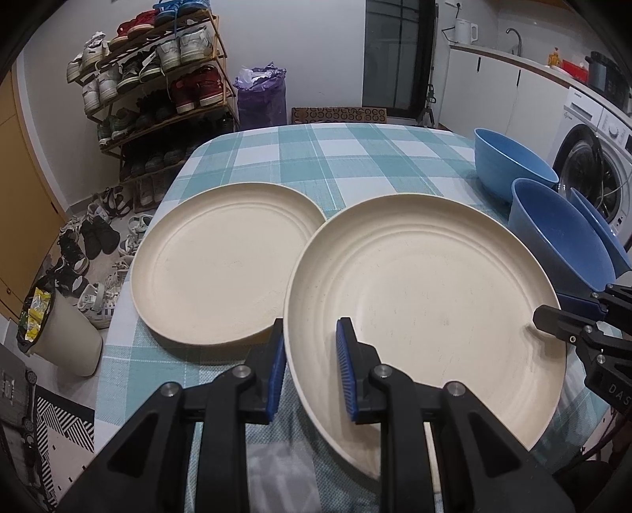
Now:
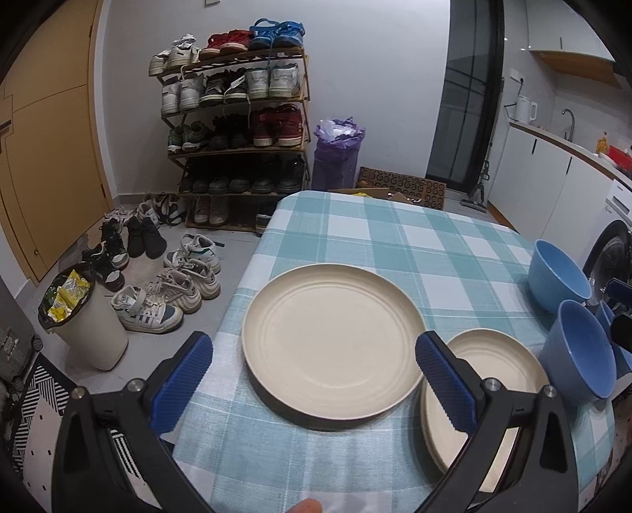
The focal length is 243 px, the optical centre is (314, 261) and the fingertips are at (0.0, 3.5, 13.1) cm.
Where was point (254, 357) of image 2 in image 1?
[144, 299]
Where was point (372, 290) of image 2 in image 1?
[270, 202]
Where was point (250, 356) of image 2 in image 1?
[138, 299]
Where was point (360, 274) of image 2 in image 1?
[255, 189]
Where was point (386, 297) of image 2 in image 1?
[286, 204]
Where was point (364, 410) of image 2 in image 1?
[255, 328]
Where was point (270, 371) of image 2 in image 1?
[159, 309]
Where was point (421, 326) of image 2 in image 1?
[323, 224]
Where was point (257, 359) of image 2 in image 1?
[146, 300]
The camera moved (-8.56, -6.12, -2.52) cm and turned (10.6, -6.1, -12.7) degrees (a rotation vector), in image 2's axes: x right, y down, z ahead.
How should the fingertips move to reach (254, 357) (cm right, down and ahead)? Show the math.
Same point in image 1: (144, 299)
Lens distortion: too large to triangulate
Depth by eye ≈ 22.1 cm
Right of the camera ≈ -5.8 cm
Down from the camera ≈ 9.5 cm
From the fingertips = (right, down, depth) - fingertips = (-5.8, 9.5, 22.1) - (0.0, 3.5, 13.1) = (-5.8, 6.0, 9.0) cm
Would closing now pinch that exact spot? no
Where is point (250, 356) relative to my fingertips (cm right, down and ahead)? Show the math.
Same point in image 1: (138, 299)
Lens distortion: too large to triangulate
Depth by eye ≈ 21.6 cm
Right of the camera ≈ -6.1 cm
Down from the camera ≈ 9.2 cm
From the fingertips = (right, down, depth) - fingertips = (-6.1, 9.2, 21.6) - (0.0, 3.5, 13.1) = (-6.1, 5.7, 8.5) cm
Would closing now pinch that exact spot? no
